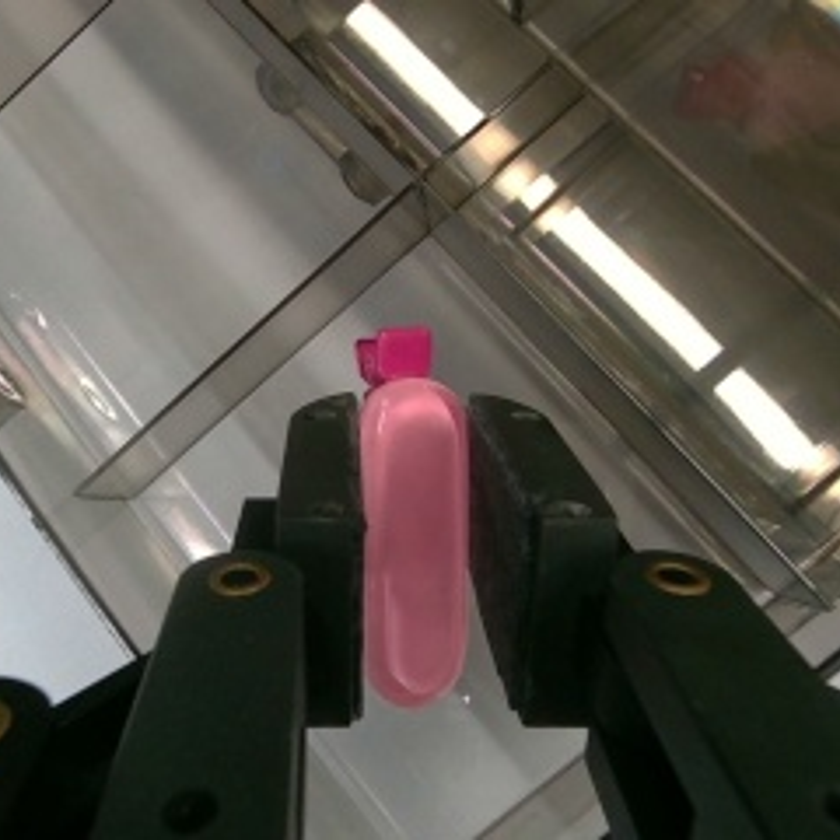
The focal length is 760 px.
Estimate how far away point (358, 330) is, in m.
0.153
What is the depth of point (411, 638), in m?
0.095
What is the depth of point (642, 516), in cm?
14.0
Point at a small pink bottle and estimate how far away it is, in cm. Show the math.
Pixel: (411, 418)
Edges: (411, 327), (419, 704)
Size in pixels = √((419 - 411)² + (704 - 327)²) = 377 px
Real size ≈ 4.9 cm
Distance from the camera = focal length × real size / size in pixels = 760 × 4.9 / 377 = 9.9 cm
